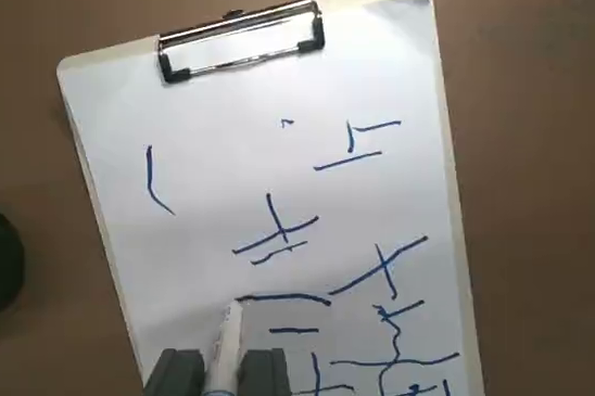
how wide would u say the metal clip is
[A] 31 mm
[B] 56 mm
[A] 31 mm
Tell me the distance between the camera and the metal clip.
[A] 63 mm
[B] 154 mm
[C] 99 mm
[D] 241 mm
[D] 241 mm
What is the true length of the metal clip, not its size in pixels?
[A] 63 mm
[B] 41 mm
[C] 96 mm
[C] 96 mm
